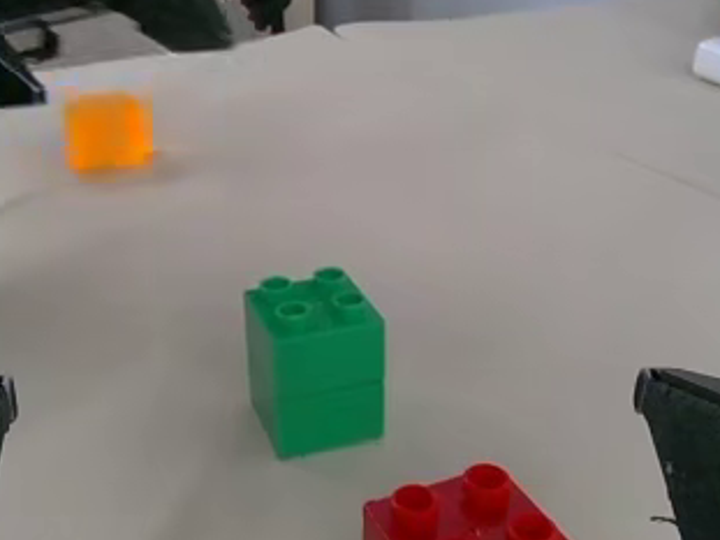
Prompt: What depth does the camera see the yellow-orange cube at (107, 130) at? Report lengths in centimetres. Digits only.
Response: 44.9

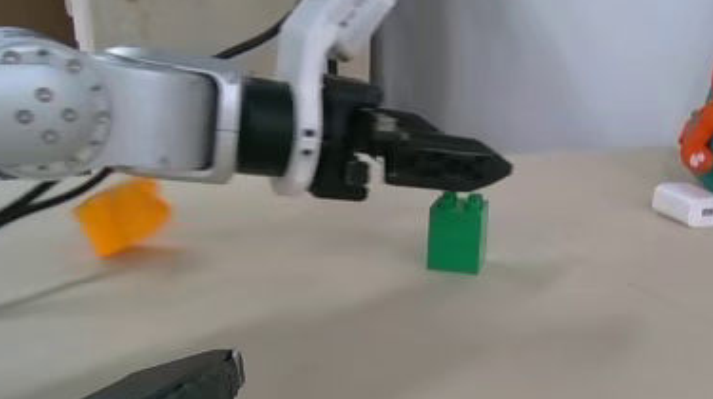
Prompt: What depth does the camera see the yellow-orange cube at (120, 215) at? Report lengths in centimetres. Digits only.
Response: 42.2

